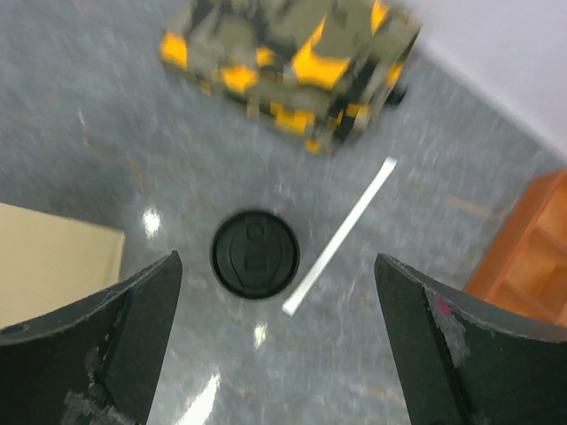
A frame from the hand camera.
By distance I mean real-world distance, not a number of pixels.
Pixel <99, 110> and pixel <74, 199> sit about 11.9 centimeters from each other.
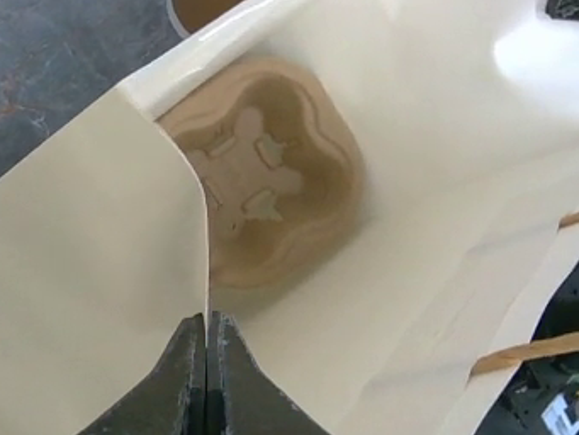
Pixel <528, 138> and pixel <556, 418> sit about 42.0 centimeters from each other.
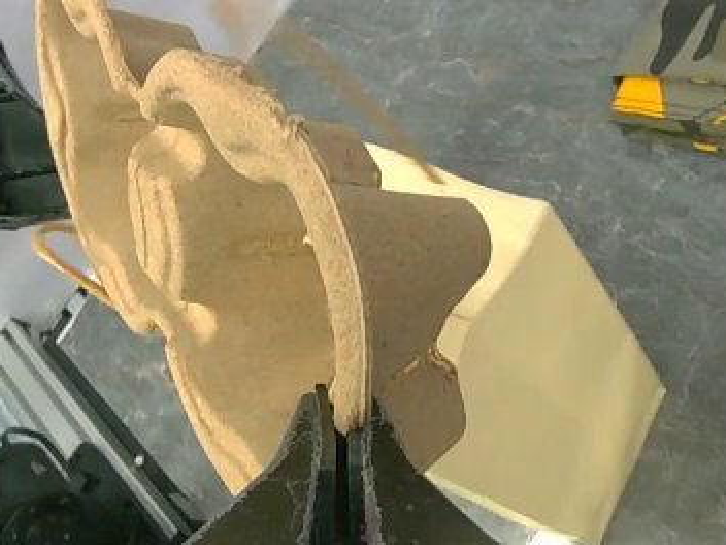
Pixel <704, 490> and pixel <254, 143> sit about 43.8 centimeters from each other.
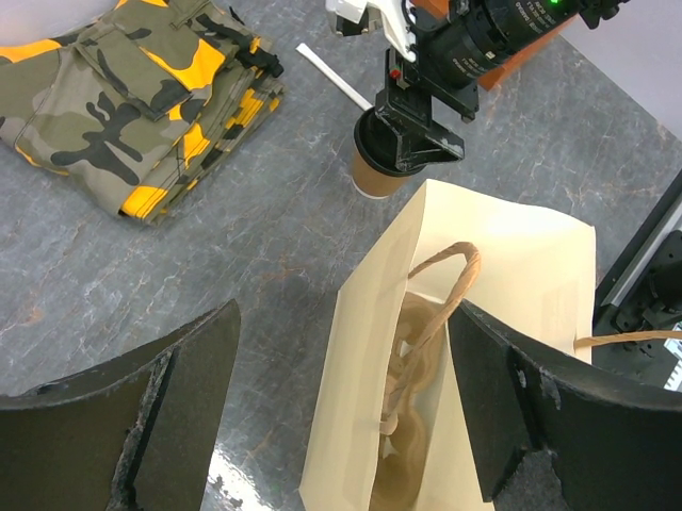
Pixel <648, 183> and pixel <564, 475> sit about 72.3 centimeters from each other.
